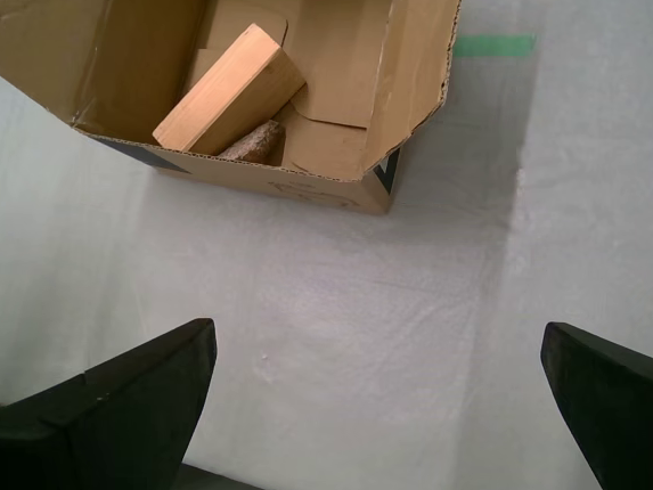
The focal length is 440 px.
I need to know: is the surface at column 171, row 76 over 60 cm from the camera? Answer yes or no.
no

What is the distance between the camera and the surface at column 140, row 97?
Roughly 40.1 cm.

Now determine: the surface at column 536, row 54 or the surface at column 65, row 194, which is farther from the camera?
Farther: the surface at column 65, row 194

